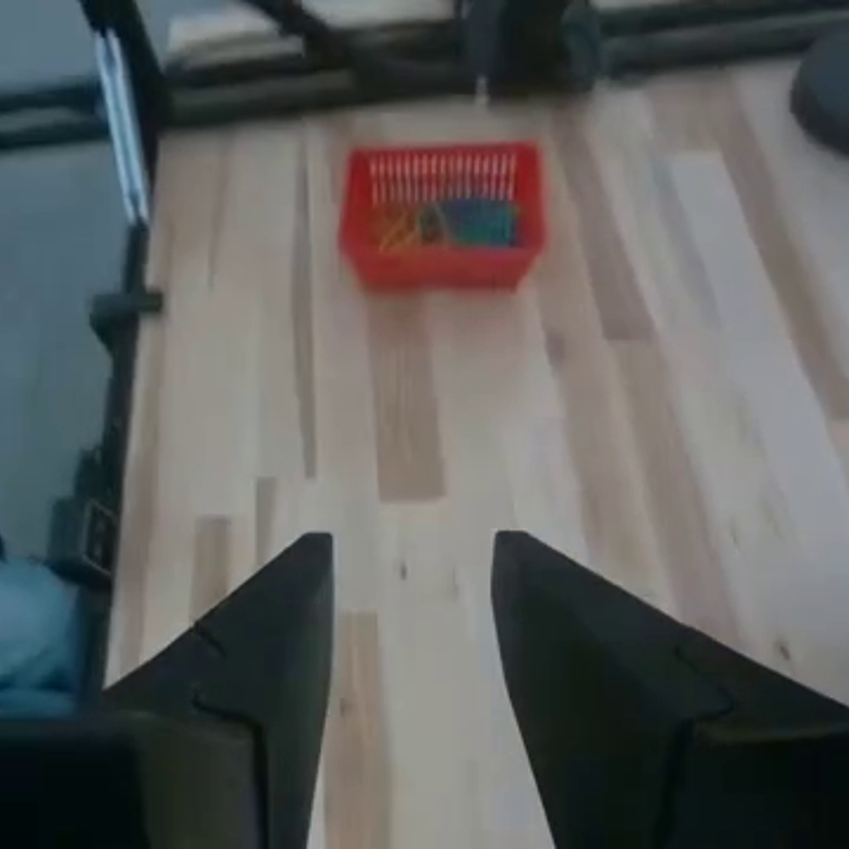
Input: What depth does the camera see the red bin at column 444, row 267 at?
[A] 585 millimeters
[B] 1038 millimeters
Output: A
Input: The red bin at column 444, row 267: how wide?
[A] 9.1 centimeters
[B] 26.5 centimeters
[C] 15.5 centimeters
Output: C
